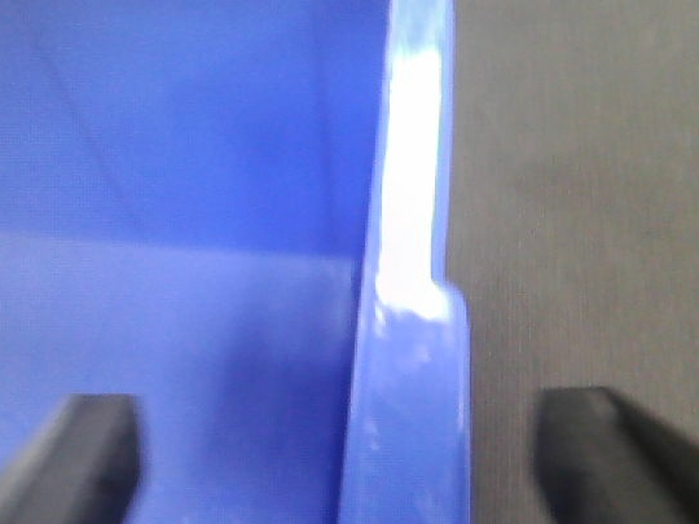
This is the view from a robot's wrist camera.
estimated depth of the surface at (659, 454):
9cm
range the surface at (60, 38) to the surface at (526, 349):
24cm
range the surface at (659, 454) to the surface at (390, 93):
11cm
